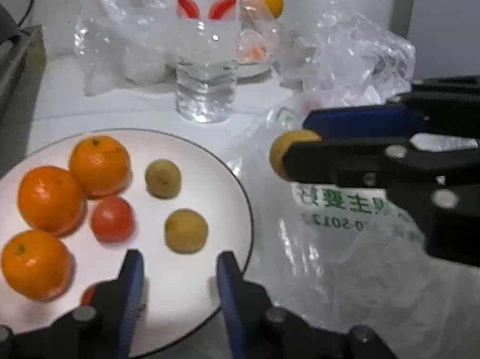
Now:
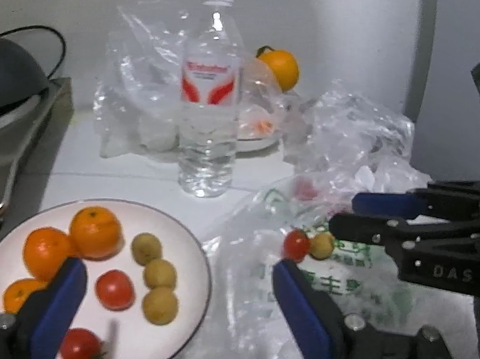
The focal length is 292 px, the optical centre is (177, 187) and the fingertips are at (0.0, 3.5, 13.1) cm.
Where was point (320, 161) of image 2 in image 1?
[325, 81]
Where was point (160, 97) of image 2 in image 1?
[150, 21]
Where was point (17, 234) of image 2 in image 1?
[5, 184]
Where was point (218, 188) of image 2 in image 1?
[220, 113]
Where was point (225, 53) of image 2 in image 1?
out of view
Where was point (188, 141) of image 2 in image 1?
[187, 63]
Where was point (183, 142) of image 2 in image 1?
[182, 65]
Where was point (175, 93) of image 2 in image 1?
[168, 14]
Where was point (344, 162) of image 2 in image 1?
[350, 82]
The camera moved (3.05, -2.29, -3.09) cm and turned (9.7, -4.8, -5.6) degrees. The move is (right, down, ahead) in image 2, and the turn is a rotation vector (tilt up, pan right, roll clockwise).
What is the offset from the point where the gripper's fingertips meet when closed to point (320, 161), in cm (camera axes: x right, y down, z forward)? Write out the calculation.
Match in image 1: (325, 81)
Lens distortion: too large to triangulate
Depth by eye: about 29.9 cm
Right of the camera: about 16.0 cm
Down from the camera: about -2.9 cm
From the fingertips = (right, down, depth) - fingertips = (16.0, -2.9, 29.9) - (0.0, 3.5, 13.1) = (16.0, -6.4, 16.8) cm
Would closing now pinch that exact spot? no
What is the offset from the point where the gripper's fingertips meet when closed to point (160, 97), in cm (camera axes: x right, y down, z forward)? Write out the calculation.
Match in image 1: (150, 21)
Lens distortion: large, but it mostly cancels out here
Corrected for the turn = (150, 21) rotated by (-9.7, 4.8, 5.6) degrees = (188, 81)
Parallax in x = 188 - 160 = 28 px
Pixels from centre = 188 - 177 = 11 px
Depth = (focal length * move right - pixels from centre * move ahead) / parallax = (292 * 3.05 - 11 * (-3.09)) / 28 = (890.6 - (-33.99)) / 28 = 924.59 / 28 = 33.0 cm
Right of the camera: about -1.9 cm
Down from the camera: about -10.5 cm
From the fingertips = (right, down, depth) - fingertips = (-1.9, -10.5, 33.0) - (0.0, 3.5, 13.1) = (-1.9, -14.0, 19.9) cm
Would closing now pinch that exact spot? no
